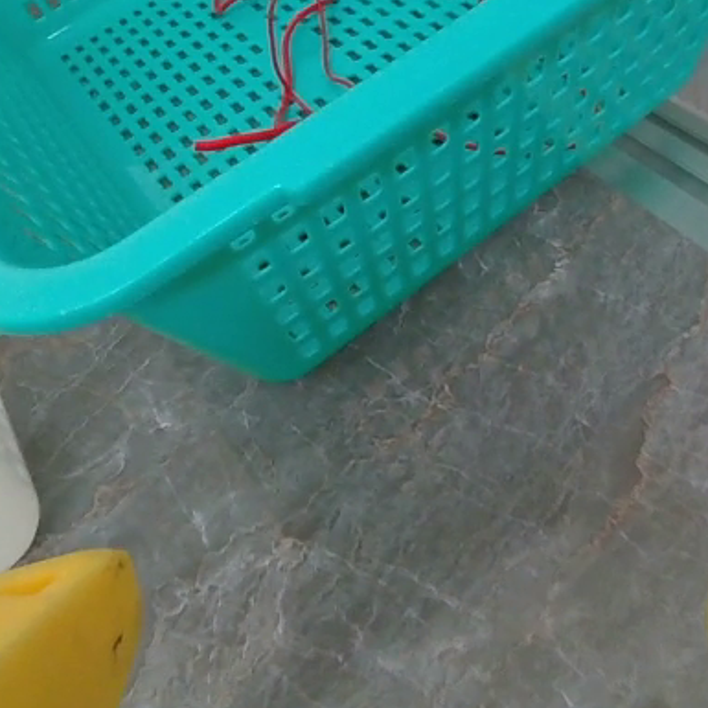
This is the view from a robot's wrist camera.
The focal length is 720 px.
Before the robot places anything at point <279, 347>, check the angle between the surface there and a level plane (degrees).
75°
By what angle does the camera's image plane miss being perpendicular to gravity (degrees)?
35°
